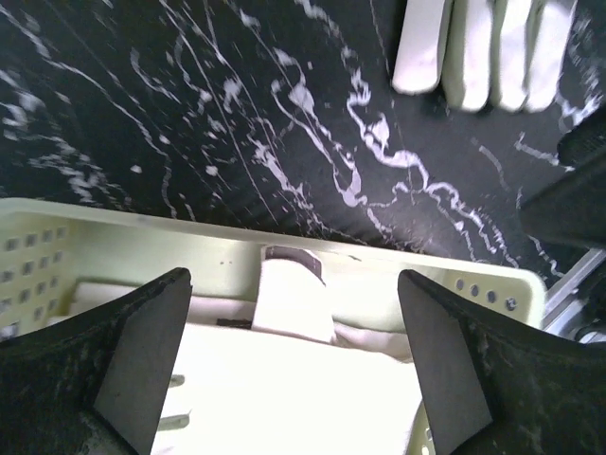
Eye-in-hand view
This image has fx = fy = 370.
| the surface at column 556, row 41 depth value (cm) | 27.7 |
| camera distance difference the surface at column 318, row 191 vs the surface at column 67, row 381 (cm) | 19.6 |
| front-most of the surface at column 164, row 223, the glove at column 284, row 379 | surface at column 164, row 223 |
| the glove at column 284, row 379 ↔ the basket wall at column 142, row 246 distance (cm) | 13.0 |
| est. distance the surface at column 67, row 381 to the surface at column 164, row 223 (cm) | 10.5 |
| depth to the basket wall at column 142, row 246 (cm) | 24.4 |
